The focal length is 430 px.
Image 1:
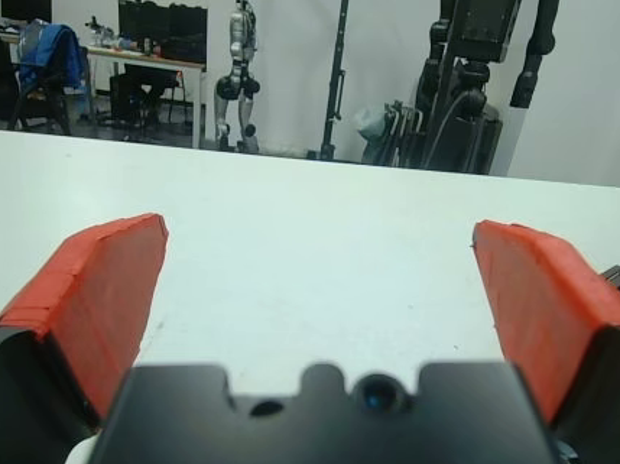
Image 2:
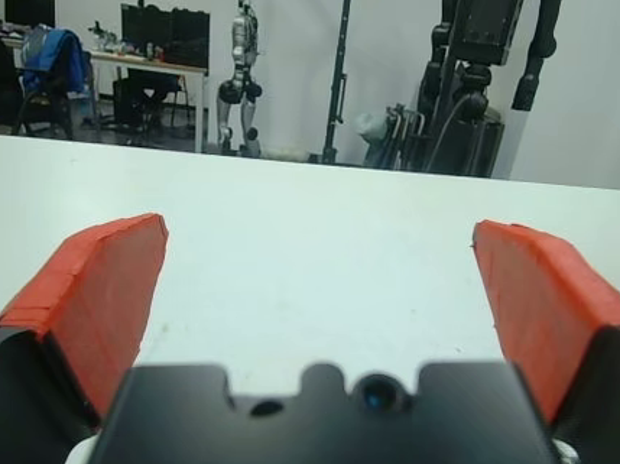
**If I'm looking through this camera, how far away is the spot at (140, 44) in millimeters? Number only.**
3156

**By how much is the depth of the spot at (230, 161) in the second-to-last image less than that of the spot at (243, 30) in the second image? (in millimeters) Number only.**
1969

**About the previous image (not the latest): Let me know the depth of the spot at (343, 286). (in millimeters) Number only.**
328

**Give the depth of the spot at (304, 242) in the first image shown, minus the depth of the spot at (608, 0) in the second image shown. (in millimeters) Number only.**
-1890

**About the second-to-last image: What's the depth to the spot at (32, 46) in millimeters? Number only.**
2302

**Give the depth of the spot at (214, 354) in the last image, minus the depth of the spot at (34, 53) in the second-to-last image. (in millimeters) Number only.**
-2060

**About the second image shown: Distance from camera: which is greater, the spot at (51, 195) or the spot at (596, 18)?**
spot at (596, 18)

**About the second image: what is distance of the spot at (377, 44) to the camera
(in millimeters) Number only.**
2878

